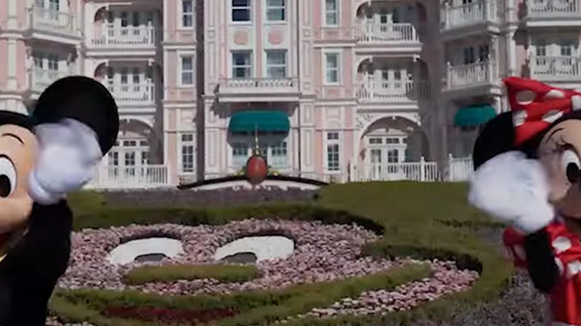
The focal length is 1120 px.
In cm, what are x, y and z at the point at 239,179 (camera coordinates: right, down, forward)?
(-117, 38, 2576)

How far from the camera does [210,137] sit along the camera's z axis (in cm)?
3841

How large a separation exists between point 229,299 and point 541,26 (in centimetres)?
2713

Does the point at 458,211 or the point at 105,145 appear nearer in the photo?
the point at 105,145

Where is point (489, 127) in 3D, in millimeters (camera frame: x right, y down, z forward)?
(1022, -186, 5856)

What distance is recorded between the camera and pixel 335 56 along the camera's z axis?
40448 mm

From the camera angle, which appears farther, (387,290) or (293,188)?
(293,188)

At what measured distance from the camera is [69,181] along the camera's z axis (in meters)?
5.29

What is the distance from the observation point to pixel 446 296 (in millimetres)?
11767

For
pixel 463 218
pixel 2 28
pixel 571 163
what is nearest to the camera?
pixel 571 163

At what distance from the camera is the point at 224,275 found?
13391 mm

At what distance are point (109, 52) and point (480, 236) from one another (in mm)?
26493

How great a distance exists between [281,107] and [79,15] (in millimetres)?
8259

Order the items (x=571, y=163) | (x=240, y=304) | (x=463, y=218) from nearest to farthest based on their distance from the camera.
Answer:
1. (x=571, y=163)
2. (x=240, y=304)
3. (x=463, y=218)

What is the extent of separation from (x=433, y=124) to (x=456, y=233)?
79.5 ft

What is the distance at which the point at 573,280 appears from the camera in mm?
5376

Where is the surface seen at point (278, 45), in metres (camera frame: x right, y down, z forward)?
(-0.41, -4.10, 38.96)

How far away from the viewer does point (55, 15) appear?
3927 centimetres

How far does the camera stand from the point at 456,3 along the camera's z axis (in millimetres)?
39054

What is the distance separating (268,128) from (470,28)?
7527mm

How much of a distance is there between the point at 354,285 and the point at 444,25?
92.0ft

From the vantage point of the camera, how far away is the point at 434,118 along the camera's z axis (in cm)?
3955
